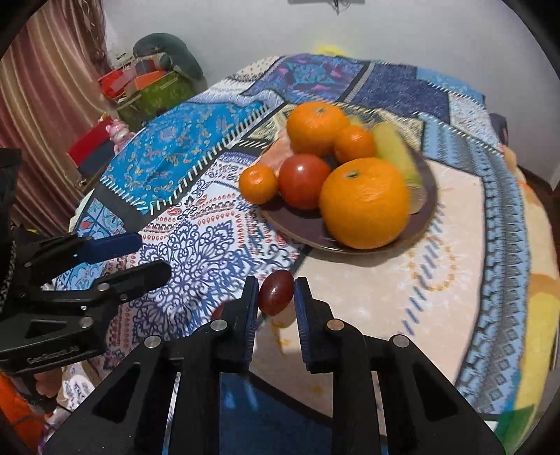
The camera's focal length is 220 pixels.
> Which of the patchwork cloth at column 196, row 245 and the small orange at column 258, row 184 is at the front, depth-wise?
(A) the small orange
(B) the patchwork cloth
A
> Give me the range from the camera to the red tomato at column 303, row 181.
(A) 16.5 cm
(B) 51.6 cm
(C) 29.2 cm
A
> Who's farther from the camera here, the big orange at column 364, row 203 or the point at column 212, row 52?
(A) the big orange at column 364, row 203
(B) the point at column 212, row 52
B
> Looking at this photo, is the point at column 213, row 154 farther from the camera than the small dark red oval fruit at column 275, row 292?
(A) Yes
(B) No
A
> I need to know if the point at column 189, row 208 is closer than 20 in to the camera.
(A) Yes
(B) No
A
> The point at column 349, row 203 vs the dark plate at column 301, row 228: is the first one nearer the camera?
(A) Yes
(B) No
A
